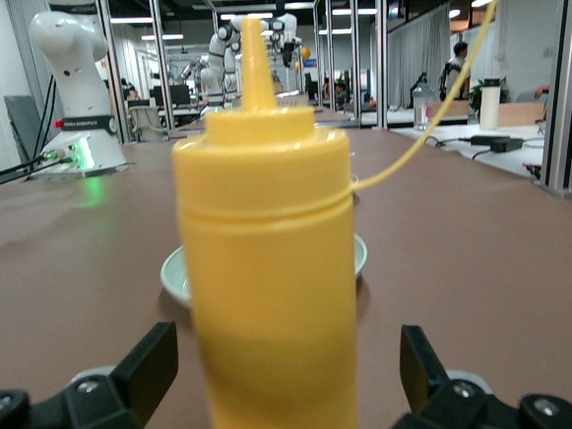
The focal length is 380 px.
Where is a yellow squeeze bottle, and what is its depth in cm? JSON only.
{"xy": [263, 181], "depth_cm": 11.0}
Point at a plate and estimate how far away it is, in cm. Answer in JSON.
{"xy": [173, 276], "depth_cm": 35.5}
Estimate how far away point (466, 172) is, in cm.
81.4
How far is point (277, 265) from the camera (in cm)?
11.7
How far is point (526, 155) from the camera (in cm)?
97.3
